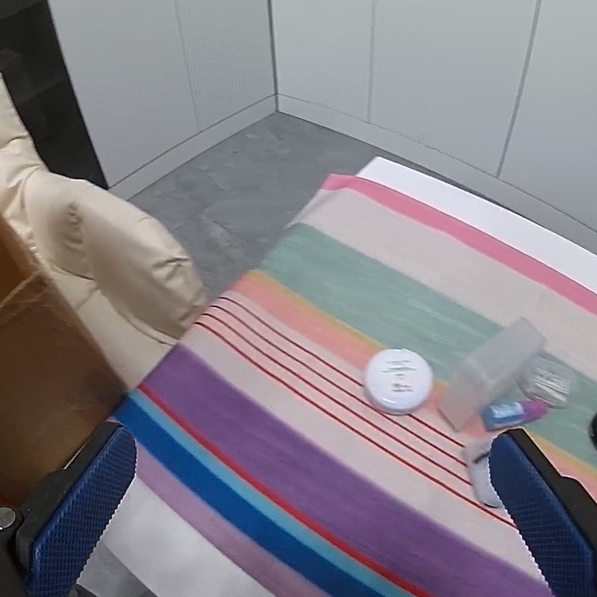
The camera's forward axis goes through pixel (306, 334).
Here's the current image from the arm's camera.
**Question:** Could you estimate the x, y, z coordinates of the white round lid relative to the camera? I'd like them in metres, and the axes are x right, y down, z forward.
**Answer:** (0.070, 0.057, 0.335)

